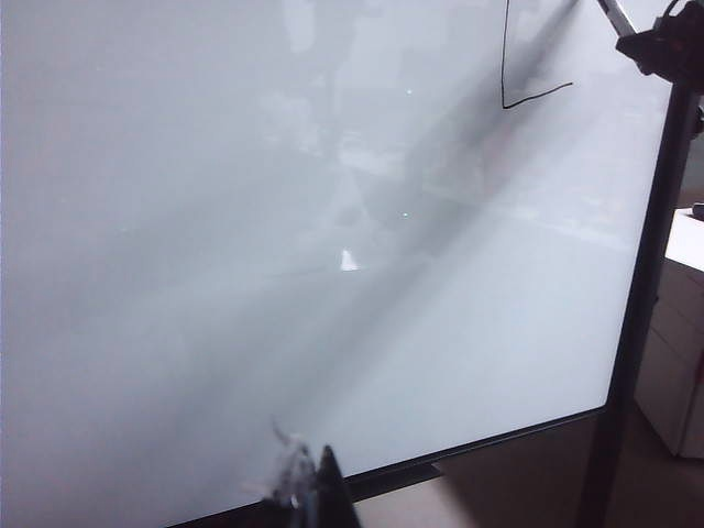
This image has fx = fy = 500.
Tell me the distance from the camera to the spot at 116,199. ~423 millimetres
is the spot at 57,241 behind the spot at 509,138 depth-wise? no
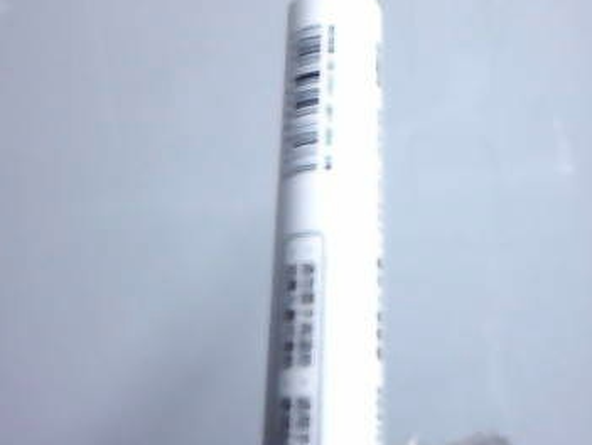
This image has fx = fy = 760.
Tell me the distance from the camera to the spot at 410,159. ~415 millimetres
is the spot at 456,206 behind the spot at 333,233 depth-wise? yes
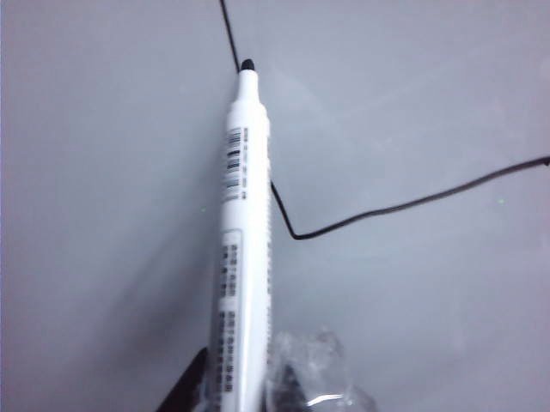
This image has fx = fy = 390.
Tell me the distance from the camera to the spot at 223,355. ~87 millimetres
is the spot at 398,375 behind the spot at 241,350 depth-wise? yes
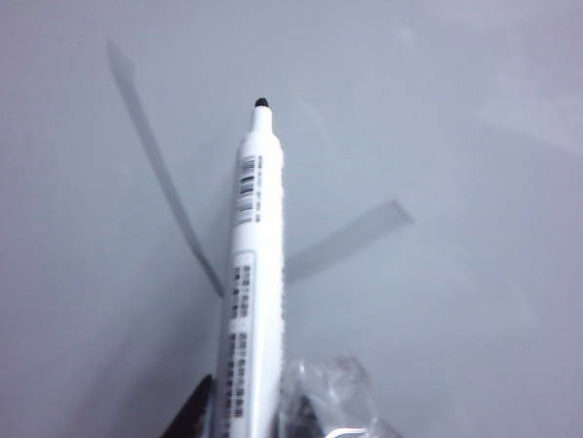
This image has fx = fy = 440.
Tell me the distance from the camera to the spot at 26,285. ~231 millimetres
